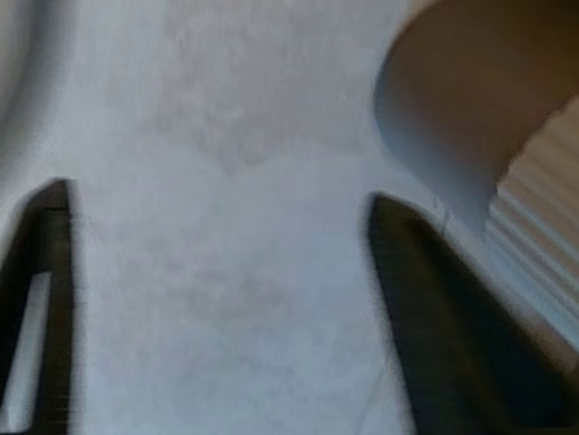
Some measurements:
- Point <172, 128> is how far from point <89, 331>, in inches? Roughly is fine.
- I'd say 6 inches.
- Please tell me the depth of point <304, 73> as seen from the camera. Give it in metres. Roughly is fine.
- About 0.38 metres.
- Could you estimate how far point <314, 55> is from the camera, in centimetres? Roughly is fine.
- The depth is 38 centimetres.
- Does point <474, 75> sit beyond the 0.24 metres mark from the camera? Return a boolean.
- True
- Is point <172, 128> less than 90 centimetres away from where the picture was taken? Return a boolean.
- True
